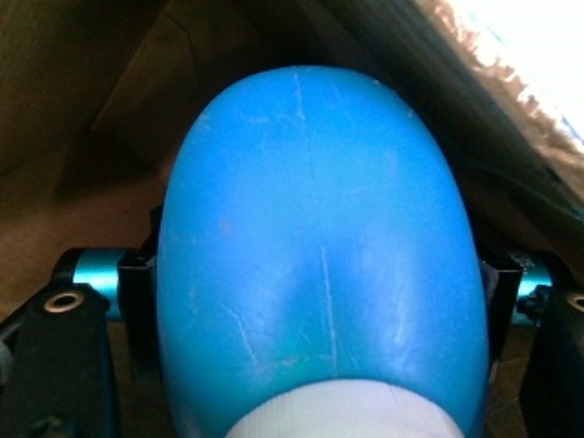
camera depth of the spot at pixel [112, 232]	14.1 cm
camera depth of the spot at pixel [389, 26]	6.2 cm
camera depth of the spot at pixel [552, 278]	8.3 cm
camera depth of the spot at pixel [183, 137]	21.7 cm
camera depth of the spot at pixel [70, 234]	12.1 cm
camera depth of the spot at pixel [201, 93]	21.0 cm
